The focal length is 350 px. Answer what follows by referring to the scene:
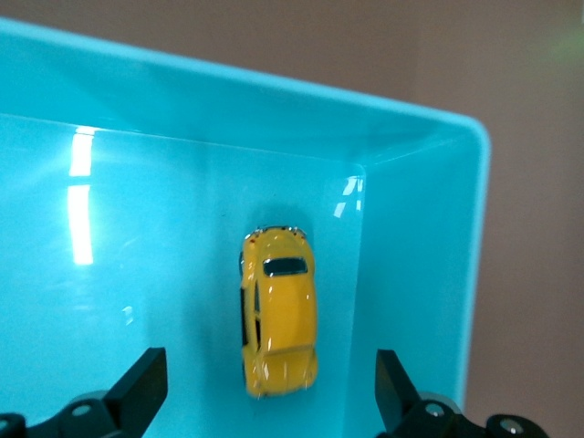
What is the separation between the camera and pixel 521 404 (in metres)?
0.304

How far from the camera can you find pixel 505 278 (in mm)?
286

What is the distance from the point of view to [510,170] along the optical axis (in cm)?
27.6

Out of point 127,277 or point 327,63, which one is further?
point 327,63

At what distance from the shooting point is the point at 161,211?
195 millimetres

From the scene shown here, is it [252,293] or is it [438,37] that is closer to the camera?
[252,293]

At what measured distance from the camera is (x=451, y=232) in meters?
0.174

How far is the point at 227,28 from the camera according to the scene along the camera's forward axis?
201 mm

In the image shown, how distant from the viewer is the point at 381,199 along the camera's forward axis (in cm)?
21.9

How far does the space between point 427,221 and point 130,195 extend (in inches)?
6.27

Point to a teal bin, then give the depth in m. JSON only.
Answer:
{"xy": [419, 238], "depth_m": 0.191}

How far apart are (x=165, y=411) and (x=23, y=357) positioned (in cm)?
7.9

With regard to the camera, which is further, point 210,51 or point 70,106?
point 210,51

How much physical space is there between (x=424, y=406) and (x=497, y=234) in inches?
8.54

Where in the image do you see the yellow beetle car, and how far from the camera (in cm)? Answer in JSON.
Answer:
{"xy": [279, 324], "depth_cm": 17.8}

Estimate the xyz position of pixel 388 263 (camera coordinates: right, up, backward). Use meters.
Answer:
(0.055, -0.024, -0.210)

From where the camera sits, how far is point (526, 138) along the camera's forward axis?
0.278m

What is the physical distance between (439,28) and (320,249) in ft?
0.575

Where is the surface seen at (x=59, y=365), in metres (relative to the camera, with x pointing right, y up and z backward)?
(-0.125, -0.076, -0.186)
